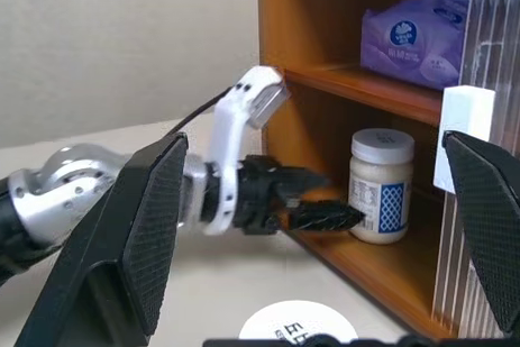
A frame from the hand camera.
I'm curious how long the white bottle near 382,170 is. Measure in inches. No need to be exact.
about 4 in
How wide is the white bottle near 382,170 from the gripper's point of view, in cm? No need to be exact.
about 5 cm
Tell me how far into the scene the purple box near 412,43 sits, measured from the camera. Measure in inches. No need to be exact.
about 13 in
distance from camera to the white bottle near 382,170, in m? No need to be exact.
about 0.36 m
